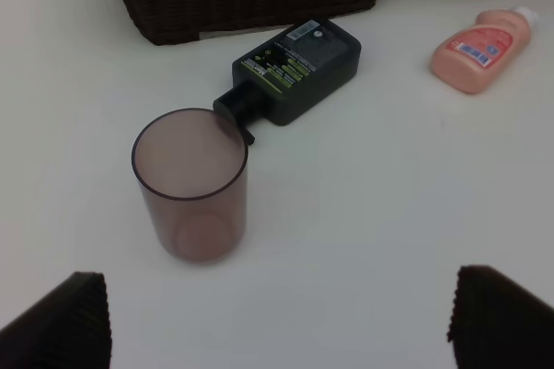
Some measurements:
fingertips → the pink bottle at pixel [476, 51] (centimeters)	41.4
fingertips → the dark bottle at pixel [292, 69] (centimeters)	34.9
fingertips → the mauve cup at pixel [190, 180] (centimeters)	27.1
